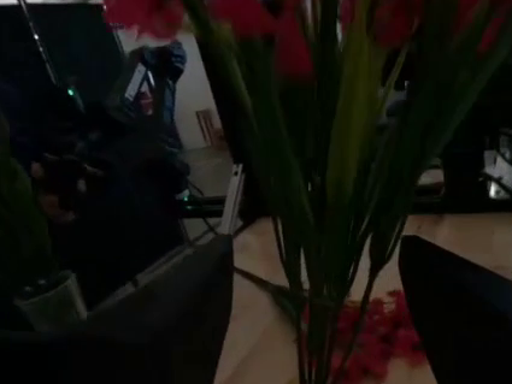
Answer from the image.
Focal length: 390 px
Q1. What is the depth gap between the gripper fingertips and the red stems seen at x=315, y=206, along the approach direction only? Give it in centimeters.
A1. 0.9 centimeters.

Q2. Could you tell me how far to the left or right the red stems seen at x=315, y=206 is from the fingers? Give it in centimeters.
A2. Left: 0.1 centimeters.

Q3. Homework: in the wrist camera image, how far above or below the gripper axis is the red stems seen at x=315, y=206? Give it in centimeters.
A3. Up: 1.0 centimeters.

